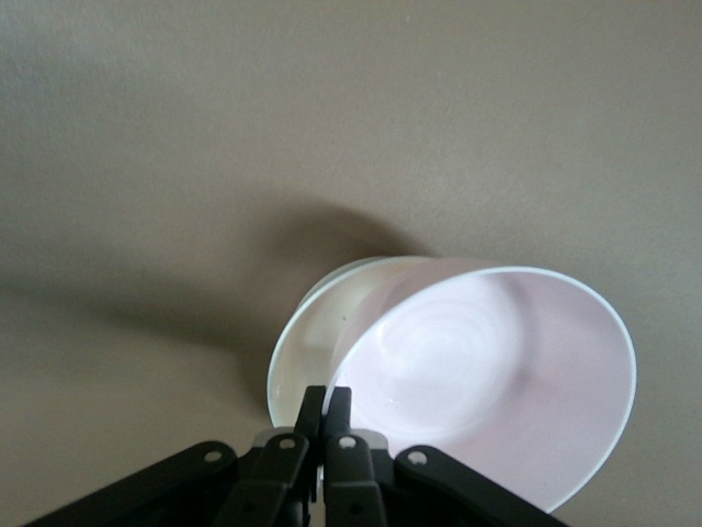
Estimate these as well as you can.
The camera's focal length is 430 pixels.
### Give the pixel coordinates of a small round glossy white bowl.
(313, 342)

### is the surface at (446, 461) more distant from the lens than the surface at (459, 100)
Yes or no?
No

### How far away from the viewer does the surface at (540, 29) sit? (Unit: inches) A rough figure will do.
8 inches

